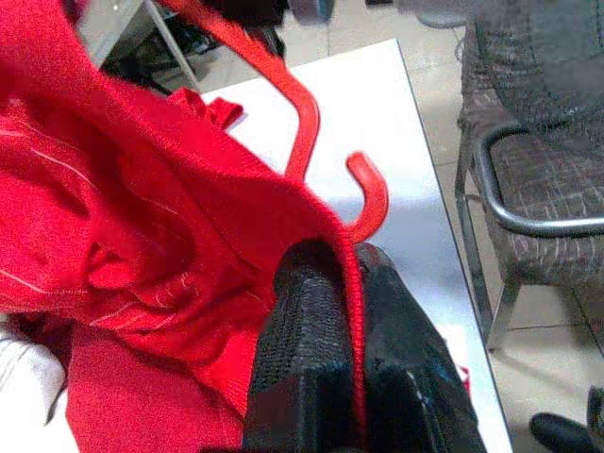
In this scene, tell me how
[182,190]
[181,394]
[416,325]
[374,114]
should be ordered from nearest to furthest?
[416,325], [182,190], [181,394], [374,114]

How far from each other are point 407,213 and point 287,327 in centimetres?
22.5

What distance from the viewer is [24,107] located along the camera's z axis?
0.352 feet

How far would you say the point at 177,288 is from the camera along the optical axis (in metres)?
0.134

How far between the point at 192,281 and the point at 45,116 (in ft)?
0.219

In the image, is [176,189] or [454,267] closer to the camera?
[176,189]

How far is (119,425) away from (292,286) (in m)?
0.176

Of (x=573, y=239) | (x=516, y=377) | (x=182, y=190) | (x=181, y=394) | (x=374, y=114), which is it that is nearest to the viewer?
(x=182, y=190)

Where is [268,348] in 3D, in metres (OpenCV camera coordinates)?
(-0.006, 0.020, 0.062)

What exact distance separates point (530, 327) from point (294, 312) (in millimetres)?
949

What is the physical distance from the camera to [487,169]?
0.620 m

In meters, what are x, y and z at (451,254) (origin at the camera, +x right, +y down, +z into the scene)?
(0.094, 0.018, 0.244)

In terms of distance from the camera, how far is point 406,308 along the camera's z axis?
2.55 inches

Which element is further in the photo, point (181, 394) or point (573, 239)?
point (573, 239)

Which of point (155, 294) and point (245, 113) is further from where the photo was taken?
point (245, 113)

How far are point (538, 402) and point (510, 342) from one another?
0.406 feet

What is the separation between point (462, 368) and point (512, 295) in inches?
19.86

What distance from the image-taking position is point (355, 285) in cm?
6.5

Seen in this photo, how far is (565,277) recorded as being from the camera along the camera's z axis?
547 mm

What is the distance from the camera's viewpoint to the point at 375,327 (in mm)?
60

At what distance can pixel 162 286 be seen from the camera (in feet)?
0.439

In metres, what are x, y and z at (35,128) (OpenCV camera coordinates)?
(-0.078, -0.028, 0.109)

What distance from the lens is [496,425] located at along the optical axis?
0.180 m
